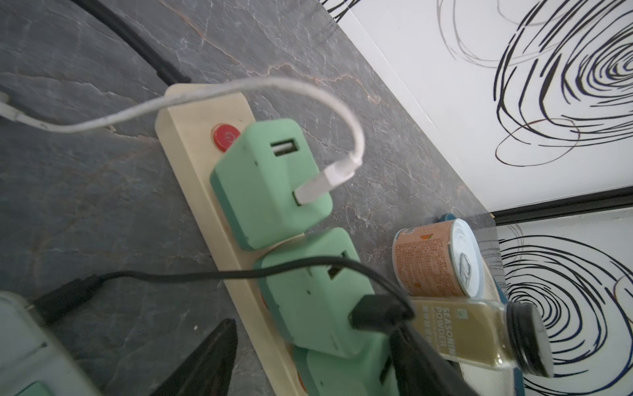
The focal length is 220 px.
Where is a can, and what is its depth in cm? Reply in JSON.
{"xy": [436, 254], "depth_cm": 20.9}
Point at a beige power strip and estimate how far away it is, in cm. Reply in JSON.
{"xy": [185, 122], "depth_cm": 10.9}
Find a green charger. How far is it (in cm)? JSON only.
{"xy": [267, 164], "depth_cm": 8.1}
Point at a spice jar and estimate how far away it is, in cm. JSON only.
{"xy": [482, 333], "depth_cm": 16.1}
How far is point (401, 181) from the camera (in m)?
0.299
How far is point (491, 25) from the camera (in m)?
0.296
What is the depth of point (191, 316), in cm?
11.6
